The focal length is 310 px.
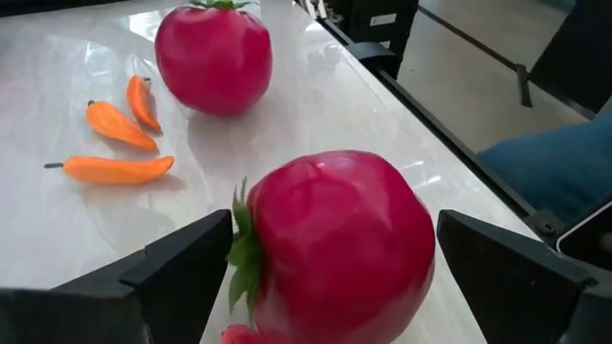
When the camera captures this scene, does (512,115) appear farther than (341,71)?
Yes

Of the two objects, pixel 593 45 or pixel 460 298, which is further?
pixel 593 45

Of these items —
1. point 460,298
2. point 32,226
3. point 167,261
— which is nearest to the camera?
point 167,261

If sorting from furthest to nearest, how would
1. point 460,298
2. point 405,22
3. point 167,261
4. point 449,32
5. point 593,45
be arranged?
1. point 449,32
2. point 593,45
3. point 405,22
4. point 460,298
5. point 167,261

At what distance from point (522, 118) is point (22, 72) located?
68.58 inches

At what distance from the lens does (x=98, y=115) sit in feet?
0.64

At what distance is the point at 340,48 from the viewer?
279 mm

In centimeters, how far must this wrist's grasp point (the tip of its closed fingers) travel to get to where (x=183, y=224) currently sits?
8.8

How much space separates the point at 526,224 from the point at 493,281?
0.11 metres

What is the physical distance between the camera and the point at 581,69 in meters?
1.43

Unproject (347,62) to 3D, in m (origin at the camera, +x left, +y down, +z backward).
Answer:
(-0.033, -0.096, -0.262)

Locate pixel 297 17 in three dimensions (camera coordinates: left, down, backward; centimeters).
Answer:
(1.1, -16.7, -32.5)

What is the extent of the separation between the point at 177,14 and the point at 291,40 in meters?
0.13

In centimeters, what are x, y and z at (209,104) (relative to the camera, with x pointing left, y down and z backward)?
(6.0, -4.3, -18.7)

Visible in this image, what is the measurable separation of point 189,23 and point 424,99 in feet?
5.02

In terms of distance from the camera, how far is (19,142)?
0.20 metres

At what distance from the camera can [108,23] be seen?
313 mm

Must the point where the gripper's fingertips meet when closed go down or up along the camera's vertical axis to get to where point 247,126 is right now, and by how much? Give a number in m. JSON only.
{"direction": "up", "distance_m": 0.052}

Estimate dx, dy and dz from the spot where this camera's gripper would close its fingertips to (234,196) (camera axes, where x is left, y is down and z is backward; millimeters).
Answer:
(47, -9, -46)

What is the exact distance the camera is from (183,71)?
17.3 cm

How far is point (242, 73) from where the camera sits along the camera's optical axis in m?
0.18

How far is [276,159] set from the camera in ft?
0.62

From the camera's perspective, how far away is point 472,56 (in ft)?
5.96

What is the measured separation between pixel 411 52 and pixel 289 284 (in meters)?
2.01

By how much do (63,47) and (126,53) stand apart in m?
0.06

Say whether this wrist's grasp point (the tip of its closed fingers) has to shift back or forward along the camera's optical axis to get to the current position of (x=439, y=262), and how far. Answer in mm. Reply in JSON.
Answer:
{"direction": "forward", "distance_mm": 35}

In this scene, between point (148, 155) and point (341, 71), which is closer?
point (148, 155)
